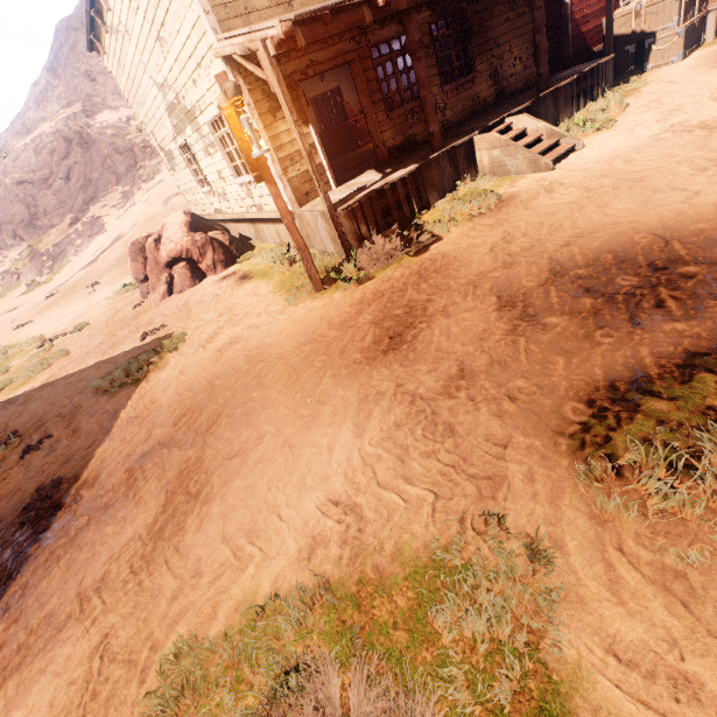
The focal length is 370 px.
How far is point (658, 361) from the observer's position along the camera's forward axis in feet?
9.77

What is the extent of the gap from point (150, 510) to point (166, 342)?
14.1 feet

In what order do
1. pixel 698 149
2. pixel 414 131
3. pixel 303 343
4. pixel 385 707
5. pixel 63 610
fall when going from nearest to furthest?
pixel 385 707 → pixel 63 610 → pixel 303 343 → pixel 698 149 → pixel 414 131

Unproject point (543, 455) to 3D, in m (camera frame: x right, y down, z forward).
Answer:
(1.35, 0.70, 2.72)

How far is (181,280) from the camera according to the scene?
34.5ft

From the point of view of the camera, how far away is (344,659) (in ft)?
6.99

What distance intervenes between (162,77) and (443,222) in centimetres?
879

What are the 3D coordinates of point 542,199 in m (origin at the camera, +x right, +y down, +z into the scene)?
(3.24, -2.79, 6.49)

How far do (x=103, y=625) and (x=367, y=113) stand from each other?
33.1 feet

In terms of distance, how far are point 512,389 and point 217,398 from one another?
372cm

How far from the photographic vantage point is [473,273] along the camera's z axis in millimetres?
5266

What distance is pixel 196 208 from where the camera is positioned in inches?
605

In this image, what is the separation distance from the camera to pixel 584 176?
6597mm

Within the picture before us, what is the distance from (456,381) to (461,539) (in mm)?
1581

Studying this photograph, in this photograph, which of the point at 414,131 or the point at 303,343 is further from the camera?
the point at 414,131

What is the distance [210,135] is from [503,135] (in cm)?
732

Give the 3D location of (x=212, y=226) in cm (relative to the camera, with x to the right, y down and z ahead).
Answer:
(-438, -398, 1123)

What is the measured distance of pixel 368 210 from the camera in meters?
7.40

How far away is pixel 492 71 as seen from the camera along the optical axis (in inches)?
415

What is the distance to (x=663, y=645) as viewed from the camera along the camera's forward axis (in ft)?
5.73

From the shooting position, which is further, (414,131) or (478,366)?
(414,131)

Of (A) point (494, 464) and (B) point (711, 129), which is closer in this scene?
(A) point (494, 464)

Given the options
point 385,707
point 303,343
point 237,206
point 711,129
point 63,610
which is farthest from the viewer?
point 237,206
